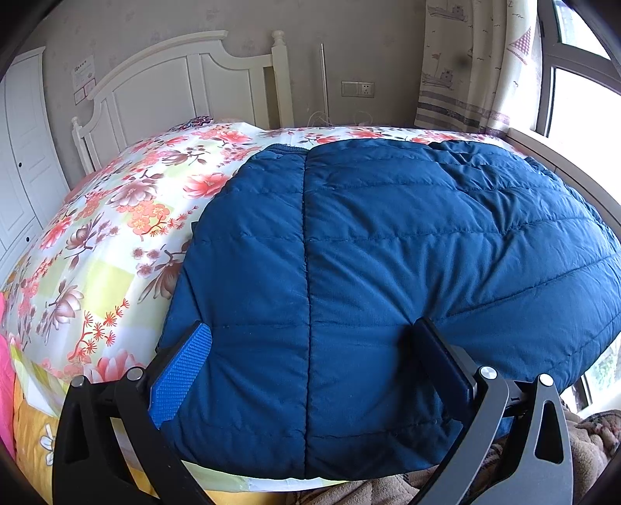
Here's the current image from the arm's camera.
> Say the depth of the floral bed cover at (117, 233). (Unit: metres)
Approximately 0.197 m.
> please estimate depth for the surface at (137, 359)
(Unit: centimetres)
Approximately 13.0 cm.
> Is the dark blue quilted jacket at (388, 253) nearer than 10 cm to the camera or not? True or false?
False.
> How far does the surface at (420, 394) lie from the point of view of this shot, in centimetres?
Approximately 8.6 cm.
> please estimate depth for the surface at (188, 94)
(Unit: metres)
Approximately 0.926 m.
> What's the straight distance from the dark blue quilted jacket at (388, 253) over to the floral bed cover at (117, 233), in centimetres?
Approximately 26.5 cm.
